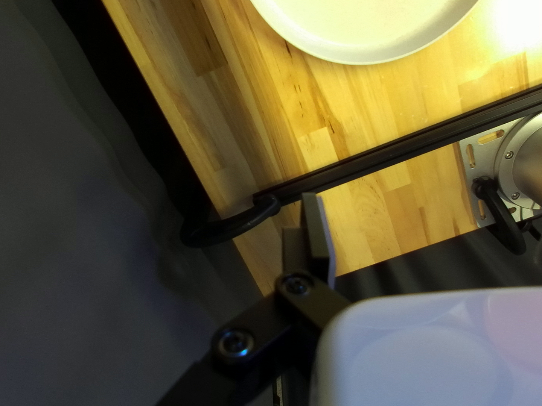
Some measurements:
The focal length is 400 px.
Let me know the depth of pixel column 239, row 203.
474 mm
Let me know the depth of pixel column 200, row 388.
86 mm
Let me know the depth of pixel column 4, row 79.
370 mm
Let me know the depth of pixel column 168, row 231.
517 mm
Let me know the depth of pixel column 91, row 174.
434 mm
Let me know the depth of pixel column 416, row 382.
64 mm
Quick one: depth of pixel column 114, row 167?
476 mm
